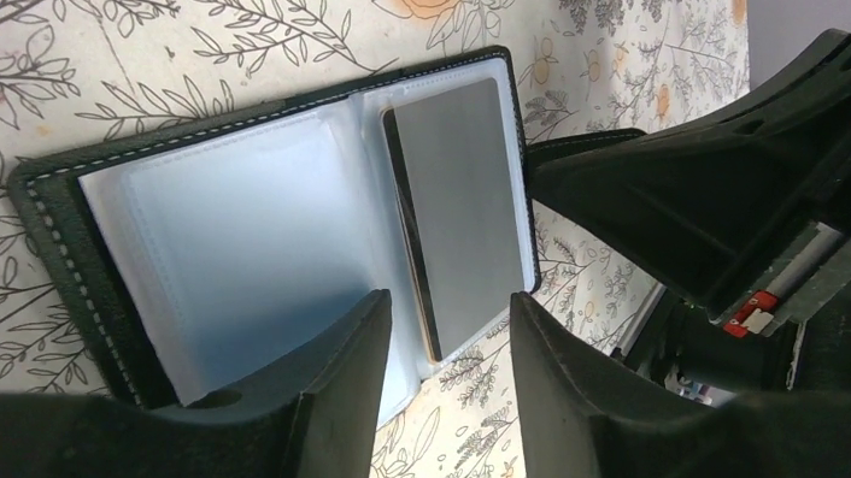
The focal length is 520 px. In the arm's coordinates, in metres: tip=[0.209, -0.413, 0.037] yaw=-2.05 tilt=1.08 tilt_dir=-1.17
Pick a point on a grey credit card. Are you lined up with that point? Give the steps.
Grey credit card: pixel (446, 135)
Where the gripper would land if it went straight down: (404, 289)
Gap right in the image ≈ 0.016 m
Gap up in the image ≈ 0.048 m
Image right, in the arm's axes = (cos(yaw), sin(yaw)) = (cos(-2.05), sin(-2.05)) = (-0.461, -0.887)
Image up, in the arm's axes = (-sin(yaw), cos(yaw)) = (0.887, -0.461)
Move = gap right * image right + gap up * image up = 0.016 * (-0.461, -0.887) + 0.048 * (0.887, -0.461) = (0.035, -0.036) m
Goal = tip + move = (0.209, -0.413) + (0.035, -0.036) = (0.244, -0.449) m
Length of the move = sqrt(0.035^2 + (-0.036)^2) = 0.050 m
Lined up (within 0.02 m)? 0.050 >= 0.02, so no
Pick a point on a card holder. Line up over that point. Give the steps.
Card holder: pixel (88, 240)
Where the gripper would land if it went straight down: (404, 289)
Gap right in the image ≈ -0.081 m
Gap up in the image ≈ 0.023 m
Image right, in the arm's axes = (cos(yaw), sin(yaw)) = (cos(-2.05), sin(-2.05)) = (-0.461, -0.887)
Image up, in the arm's axes = (-sin(yaw), cos(yaw)) = (0.887, -0.461)
Move = gap right * image right + gap up * image up = -0.081 * (-0.461, -0.887) + 0.023 * (0.887, -0.461) = (0.058, 0.061) m
Goal = tip + move = (0.209, -0.413) + (0.058, 0.061) = (0.267, -0.352) m
Length of the move = sqrt(0.058^2 + 0.061^2) = 0.084 m
Lined up already (within 0.02 m)? 0.084 >= 0.02, so no
